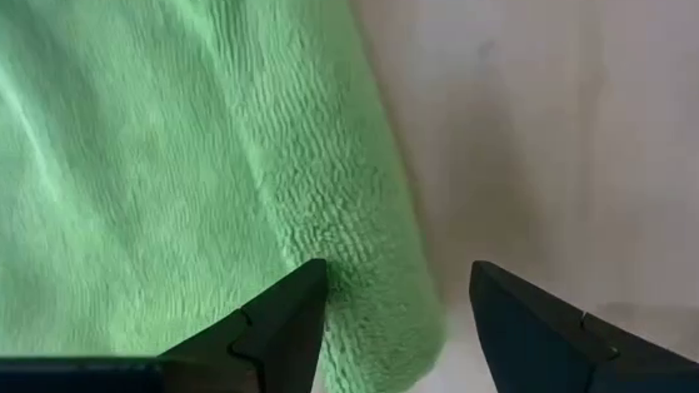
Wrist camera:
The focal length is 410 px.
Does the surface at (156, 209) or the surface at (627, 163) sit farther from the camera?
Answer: the surface at (156, 209)
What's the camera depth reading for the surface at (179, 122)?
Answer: 15.4 cm
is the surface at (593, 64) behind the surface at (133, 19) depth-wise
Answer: no
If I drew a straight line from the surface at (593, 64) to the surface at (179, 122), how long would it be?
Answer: 14.1 cm
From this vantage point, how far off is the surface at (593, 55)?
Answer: 11.9 cm
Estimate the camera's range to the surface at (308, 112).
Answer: 12.2 cm
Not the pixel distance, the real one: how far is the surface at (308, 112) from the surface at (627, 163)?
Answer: 9.8 cm
